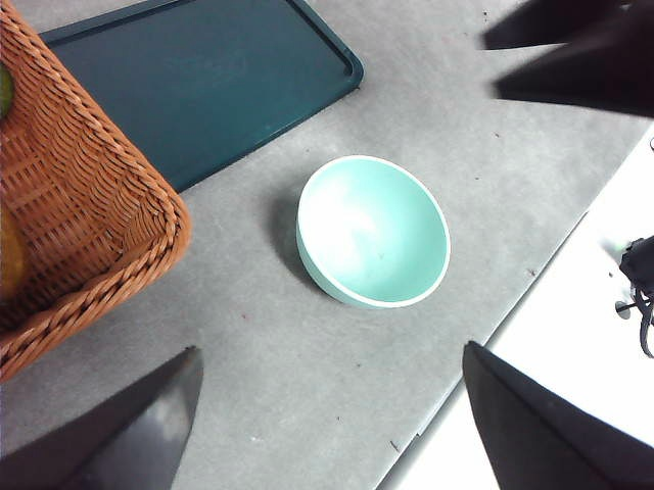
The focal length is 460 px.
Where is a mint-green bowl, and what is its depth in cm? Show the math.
Pixel: (373, 231)
Opposite edges: (295, 231), (448, 231)
Size in pixels = 448 - 295 = 153 px
Actual size ~ 12.2 cm
Distance = focal length * actual size / size in pixels = 460 * 12.2 / 153 = 36.7 cm
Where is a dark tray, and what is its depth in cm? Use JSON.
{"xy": [205, 83], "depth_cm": 39.6}
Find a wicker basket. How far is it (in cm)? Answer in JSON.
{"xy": [83, 235], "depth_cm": 30.6}
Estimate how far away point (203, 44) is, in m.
0.412
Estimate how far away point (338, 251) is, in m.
0.381
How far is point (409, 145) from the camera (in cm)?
45.8
